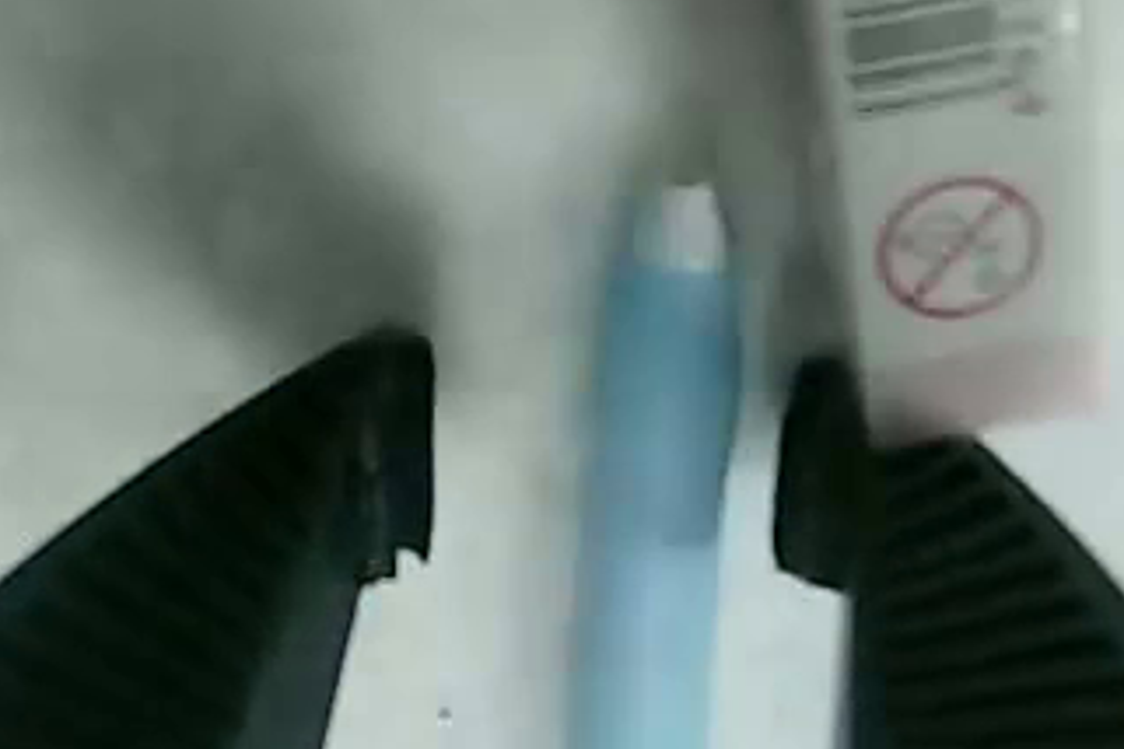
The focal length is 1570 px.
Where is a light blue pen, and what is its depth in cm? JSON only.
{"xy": [653, 523], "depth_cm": 15.1}
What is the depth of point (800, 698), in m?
0.17
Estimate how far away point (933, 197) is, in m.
0.12
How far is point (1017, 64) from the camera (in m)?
0.12
